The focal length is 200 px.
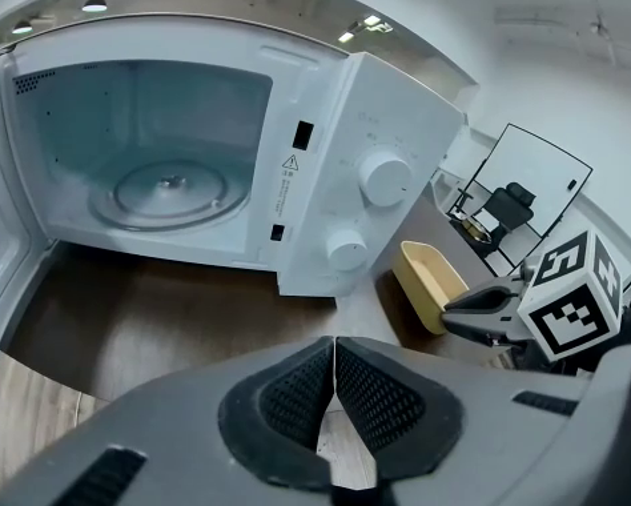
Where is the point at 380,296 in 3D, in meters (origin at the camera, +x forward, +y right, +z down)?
(0.307, 0.102, 0.070)

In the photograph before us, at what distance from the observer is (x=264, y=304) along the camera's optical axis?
0.796 feet

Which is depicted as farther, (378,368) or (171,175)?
(171,175)

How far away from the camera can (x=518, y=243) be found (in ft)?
5.130

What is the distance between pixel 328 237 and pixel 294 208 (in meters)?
0.044

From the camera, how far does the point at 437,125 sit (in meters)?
0.112

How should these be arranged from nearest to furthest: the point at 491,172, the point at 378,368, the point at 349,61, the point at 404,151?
the point at 378,368 < the point at 349,61 < the point at 404,151 < the point at 491,172

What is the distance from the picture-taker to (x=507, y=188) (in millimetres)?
1516

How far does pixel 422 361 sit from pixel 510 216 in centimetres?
232.9

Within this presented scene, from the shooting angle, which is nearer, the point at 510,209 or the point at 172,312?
the point at 172,312

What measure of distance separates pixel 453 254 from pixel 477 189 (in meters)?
2.465

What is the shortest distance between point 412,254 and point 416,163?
26.5cm

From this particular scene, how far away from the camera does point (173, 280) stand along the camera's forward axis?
0.734 feet

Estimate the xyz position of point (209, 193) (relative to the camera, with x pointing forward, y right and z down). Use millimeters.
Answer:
(282, -162, -88)

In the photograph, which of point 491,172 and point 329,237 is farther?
point 491,172

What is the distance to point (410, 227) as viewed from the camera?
1.698 ft

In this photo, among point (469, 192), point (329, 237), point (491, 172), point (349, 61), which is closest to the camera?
point (349, 61)

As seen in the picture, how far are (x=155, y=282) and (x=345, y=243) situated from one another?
0.230 m

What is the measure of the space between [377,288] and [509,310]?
19.1cm

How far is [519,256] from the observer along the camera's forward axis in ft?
5.080

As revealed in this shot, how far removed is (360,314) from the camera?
0.893ft

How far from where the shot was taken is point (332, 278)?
0.742ft

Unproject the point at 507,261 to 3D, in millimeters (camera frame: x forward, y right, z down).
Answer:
(1642, 2088, 135)
